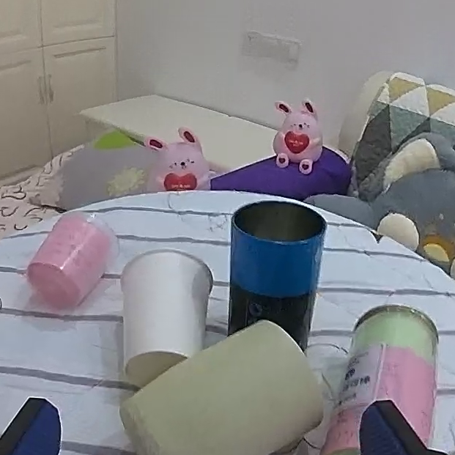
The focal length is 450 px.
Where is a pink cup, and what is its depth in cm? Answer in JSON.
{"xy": [72, 261], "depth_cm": 35.9}
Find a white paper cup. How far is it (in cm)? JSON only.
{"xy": [163, 313], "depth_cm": 30.1}
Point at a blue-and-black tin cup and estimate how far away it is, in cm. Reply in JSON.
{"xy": [277, 273], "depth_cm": 29.0}
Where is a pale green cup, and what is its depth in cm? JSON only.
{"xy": [224, 412], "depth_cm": 23.4}
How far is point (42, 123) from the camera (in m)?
1.897
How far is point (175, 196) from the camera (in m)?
0.547
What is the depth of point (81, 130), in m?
2.058
